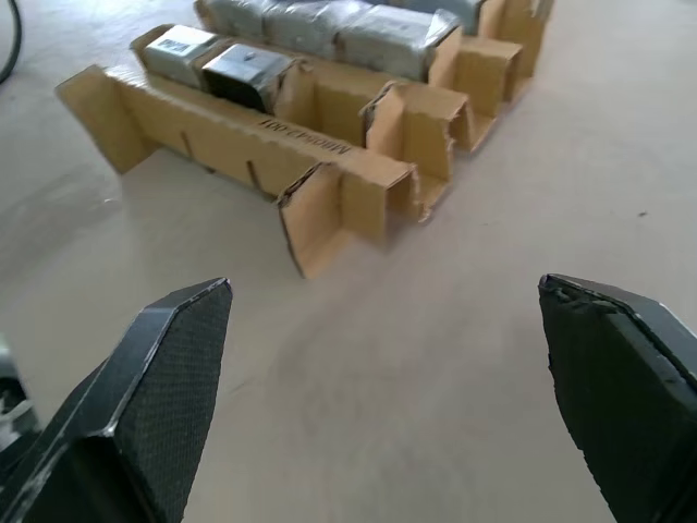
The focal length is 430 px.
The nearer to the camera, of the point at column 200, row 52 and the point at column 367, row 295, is the point at column 367, row 295.
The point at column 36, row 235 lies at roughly 213 millimetres from the camera.
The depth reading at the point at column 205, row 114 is 193 millimetres.
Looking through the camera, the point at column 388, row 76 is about 189 millimetres away.
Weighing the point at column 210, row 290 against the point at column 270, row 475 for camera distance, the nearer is the point at column 210, row 290.
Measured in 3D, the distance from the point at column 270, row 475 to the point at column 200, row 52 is 185 millimetres.
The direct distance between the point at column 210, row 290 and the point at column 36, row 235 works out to 176 millimetres.
